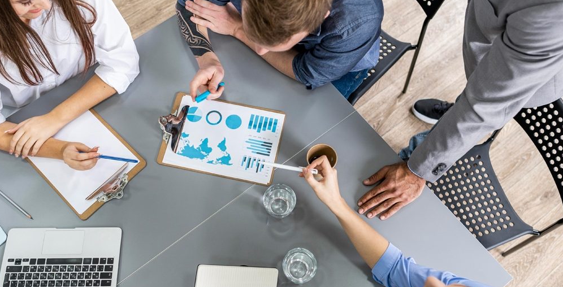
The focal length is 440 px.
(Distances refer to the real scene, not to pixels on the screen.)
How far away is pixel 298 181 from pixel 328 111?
264mm

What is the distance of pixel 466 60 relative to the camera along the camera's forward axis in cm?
158

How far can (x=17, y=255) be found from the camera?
1.28 m

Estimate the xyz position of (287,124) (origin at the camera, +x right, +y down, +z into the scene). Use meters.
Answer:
(0.02, -0.06, 1.45)

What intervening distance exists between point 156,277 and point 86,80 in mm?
708

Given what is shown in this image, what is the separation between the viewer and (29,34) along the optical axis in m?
1.30

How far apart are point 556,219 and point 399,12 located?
139cm

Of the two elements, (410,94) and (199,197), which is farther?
(410,94)

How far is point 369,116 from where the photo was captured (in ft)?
7.94

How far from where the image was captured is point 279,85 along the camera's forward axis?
4.92 feet

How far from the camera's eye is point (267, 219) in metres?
1.34

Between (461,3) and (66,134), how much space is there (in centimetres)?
231

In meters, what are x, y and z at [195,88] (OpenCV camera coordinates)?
(-0.28, -0.17, 1.41)

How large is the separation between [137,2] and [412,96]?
169 cm

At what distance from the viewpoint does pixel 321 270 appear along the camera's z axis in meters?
1.29

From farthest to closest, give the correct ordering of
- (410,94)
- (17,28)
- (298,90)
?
1. (410,94)
2. (298,90)
3. (17,28)

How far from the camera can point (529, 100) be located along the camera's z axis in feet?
4.78

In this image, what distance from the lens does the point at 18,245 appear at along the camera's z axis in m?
1.29

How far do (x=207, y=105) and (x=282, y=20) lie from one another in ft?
1.46

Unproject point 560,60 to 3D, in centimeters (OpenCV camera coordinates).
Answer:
(71, -21, 116)

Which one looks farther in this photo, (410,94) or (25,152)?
(410,94)

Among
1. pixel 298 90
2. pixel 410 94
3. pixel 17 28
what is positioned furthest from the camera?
pixel 410 94
